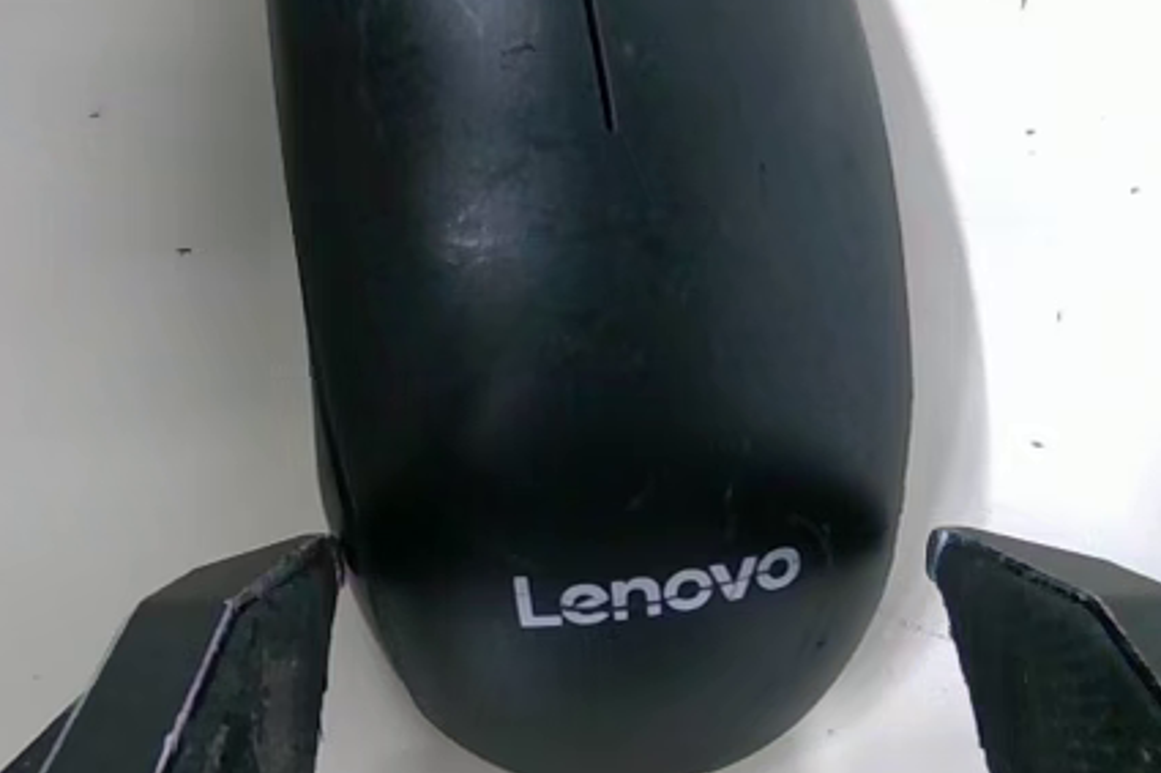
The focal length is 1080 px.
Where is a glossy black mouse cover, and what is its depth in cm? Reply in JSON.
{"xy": [591, 165], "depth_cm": 9.7}
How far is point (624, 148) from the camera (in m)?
0.097
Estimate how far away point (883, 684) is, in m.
0.119
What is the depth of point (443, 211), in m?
0.097
